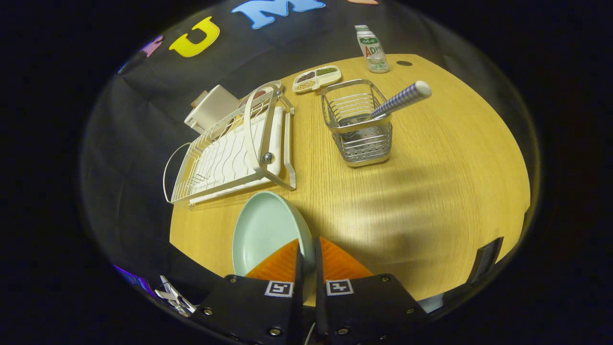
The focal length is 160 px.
If you measured straight from the table located at <431, 191> to the spoon located at <400, 99> with a ruler, what would you get? (Unit: mm) Just the number. -> 138
If you measured straight from the divided snack tray located at <317, 78> to the white rack located at <230, 154> with a ruler, what would you get? (Unit: mm) Just the number. -> 359
If you measured straight from the point at <230, 82> to the point at <383, 186> with a ruler, what would you get? (Unit: mm) Just the number. -> 838
If you measured straight from the point at <281, 69> to the point at <432, 156> with a ruler, what would you get? (Unit: mm) Just the number. -> 734
If you measured straight from the point at <366, 187> to the point at <381, 122> with a ruler, what would you get? (Unit: mm) Just the number. -> 104
Camera-to-divided snack tray located at <317, 78> range? (Unit: mm) Just the number. -> 382
what is distance of the table located at <431, 191> to the camera
(Unit: mm) Just the number. -> 154
checking depth order, the spoon located at <400, 99> or the point at <381, 122> nearer the camera? -> spoon located at <400, 99>
